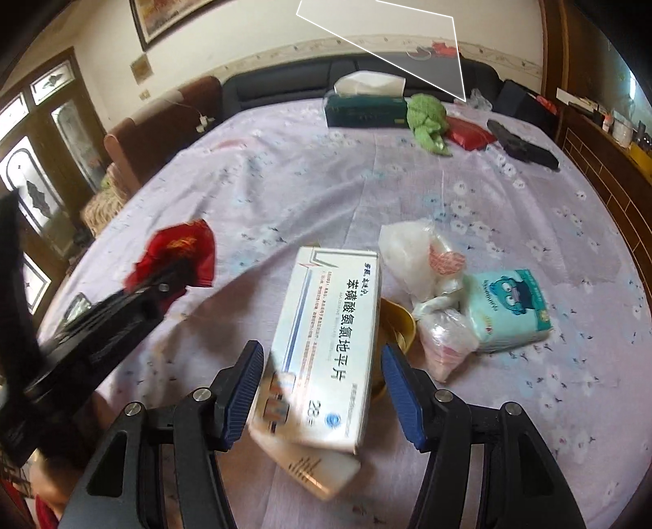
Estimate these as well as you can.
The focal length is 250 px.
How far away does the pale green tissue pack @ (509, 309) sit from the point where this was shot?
Around 5.2 inches.
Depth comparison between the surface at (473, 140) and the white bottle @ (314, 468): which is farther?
The surface at (473, 140).
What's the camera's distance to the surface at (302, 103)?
Around 21.0 inches.
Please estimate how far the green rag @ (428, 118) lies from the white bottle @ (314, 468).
Around 17.2 inches.
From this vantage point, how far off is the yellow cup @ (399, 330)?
Around 5.6 inches.
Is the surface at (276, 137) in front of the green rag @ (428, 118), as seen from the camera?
No.
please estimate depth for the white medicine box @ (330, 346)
Around 4.7 inches.
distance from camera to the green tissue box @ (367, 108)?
Around 13.6 inches.
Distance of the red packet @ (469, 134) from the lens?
Around 12.0 inches.
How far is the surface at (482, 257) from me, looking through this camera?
Around 7.4 inches.
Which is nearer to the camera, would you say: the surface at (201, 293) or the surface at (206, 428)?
The surface at (206, 428).
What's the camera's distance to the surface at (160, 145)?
Around 46.5 inches.
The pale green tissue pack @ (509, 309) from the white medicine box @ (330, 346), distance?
Around 4.9 inches.
